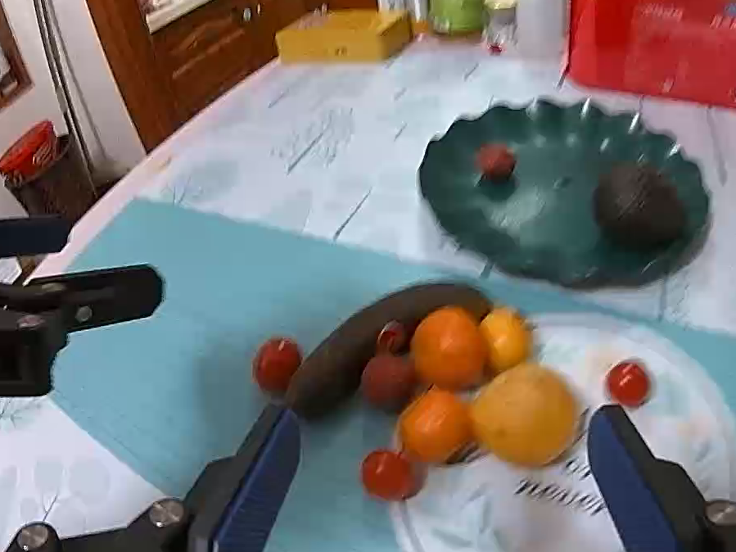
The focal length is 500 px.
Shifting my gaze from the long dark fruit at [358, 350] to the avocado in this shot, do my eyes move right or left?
right
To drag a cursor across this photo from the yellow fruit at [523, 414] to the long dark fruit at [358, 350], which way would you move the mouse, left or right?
left
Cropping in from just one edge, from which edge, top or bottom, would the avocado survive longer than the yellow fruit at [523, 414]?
bottom
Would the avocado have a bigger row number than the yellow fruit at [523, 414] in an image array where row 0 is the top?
no
